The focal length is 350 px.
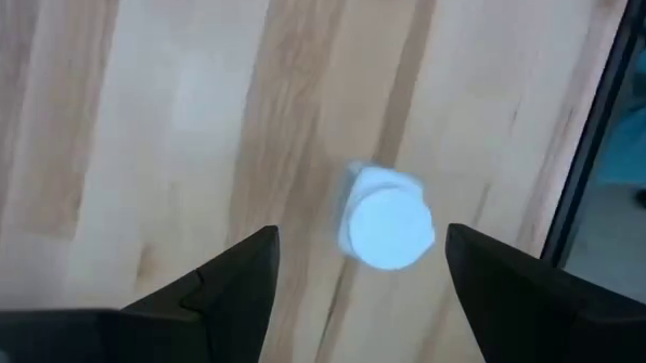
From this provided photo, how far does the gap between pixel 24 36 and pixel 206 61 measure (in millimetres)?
109

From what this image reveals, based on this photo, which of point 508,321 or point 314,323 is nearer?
point 508,321

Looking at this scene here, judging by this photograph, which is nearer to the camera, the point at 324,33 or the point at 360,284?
the point at 324,33

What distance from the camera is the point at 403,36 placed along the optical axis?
0.234 m

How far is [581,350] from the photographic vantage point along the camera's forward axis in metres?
0.056

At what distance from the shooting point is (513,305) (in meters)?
0.073

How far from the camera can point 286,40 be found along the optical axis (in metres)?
0.229

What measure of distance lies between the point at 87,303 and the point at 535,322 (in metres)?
0.274

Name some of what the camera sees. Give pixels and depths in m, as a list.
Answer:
- white bottle (388, 222): 0.156 m

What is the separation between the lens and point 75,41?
21.9 centimetres

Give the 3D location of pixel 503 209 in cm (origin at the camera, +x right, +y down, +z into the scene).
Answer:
(13.4, 2.1, 25.7)

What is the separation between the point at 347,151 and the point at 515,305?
177 mm

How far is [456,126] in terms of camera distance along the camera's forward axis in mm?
246

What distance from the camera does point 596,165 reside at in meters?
0.256

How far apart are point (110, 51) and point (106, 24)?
1.6 cm

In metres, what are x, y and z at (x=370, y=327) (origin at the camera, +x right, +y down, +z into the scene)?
(0.035, 0.109, 0.261)

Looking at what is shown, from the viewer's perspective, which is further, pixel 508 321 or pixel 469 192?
pixel 469 192

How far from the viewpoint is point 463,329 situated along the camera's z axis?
268 millimetres
